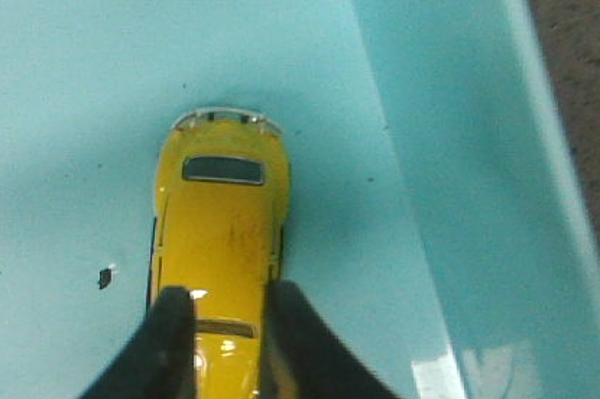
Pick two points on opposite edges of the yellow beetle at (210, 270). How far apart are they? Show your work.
Actual size ≈ 4.0 cm
Opposite edges: (151, 266), (278, 275)
Size in pixels = √((278 - 151)² + (275 - 266)²) = 127 px
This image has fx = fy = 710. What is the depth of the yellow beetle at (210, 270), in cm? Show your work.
Depth = focal length × actual size / size in pixels = 710 × 4.0 / 127 = 22.4 cm
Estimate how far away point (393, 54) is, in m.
0.253
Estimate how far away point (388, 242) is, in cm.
26.2
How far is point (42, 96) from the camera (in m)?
0.264
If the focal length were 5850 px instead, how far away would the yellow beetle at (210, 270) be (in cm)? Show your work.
Depth = focal length × actual size / size in pixels = 5850 × 4.0 / 127 = 184.3 cm
